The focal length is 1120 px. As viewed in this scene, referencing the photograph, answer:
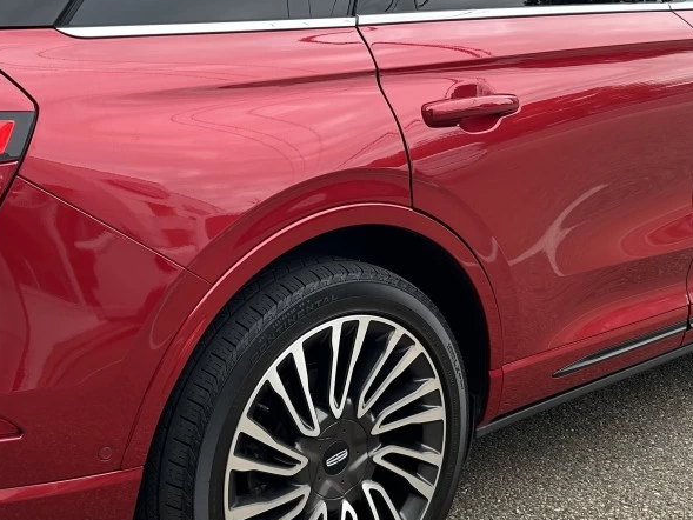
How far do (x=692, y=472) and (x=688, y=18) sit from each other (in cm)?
126

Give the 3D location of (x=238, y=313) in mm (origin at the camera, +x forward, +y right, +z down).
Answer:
(2133, -208, 103)

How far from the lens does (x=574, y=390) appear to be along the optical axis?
2.95 metres

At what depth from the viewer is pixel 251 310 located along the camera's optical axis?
213 cm

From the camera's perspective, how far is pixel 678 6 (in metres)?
3.04

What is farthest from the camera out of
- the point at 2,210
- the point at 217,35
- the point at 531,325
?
the point at 531,325

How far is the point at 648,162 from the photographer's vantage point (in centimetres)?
289

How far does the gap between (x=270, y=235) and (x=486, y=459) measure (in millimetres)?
1490

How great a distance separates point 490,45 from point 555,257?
54cm

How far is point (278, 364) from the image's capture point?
7.16 feet

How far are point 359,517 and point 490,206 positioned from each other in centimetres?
75

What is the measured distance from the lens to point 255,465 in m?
2.20

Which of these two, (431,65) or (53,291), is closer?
(53,291)

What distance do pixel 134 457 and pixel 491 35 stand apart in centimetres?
123

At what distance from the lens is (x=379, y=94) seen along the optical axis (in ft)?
7.53

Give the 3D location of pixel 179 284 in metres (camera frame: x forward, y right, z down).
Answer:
(1.98, -0.30, 0.04)

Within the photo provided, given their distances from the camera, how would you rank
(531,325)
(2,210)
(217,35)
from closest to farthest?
1. (2,210)
2. (217,35)
3. (531,325)

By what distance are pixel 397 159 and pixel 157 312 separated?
0.62 m

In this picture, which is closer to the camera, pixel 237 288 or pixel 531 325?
pixel 237 288

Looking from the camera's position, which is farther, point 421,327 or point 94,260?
point 421,327

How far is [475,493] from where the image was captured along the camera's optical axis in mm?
3101

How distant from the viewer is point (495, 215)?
8.28 ft

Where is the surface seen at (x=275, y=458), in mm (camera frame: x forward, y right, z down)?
(2257, -144, 403)
